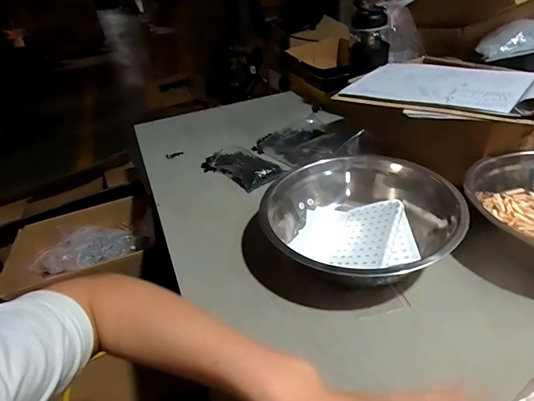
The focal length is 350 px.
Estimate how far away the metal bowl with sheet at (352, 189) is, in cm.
47.4
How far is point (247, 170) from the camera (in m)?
0.67
